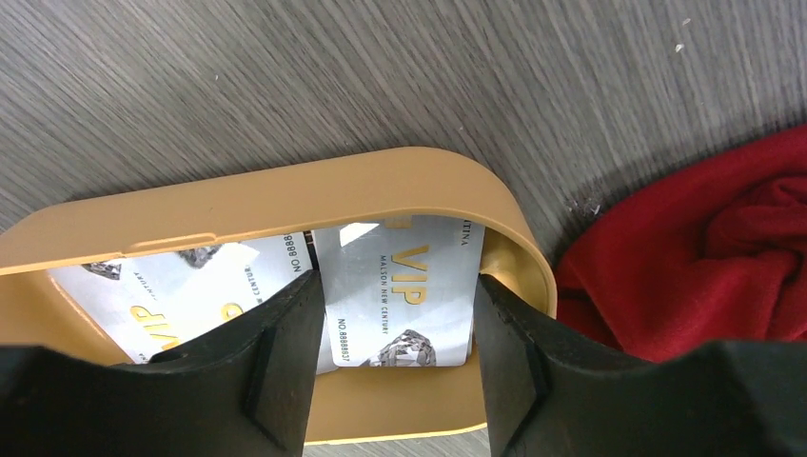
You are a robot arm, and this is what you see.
Relative to the whitish VIP card at pixel [399, 264], the red cloth at pixel [681, 275] is, in the camera's directions, 0.085m right, 0.002m down and 0.018m back.
Vertical direction of the tan tray at pixel [374, 404] from the whitish VIP card at pixel [399, 264] in the frame: down
Which way the tan tray at pixel [374, 404] moves to reach the red cloth at pixel [681, 275], left or right in the image: right.
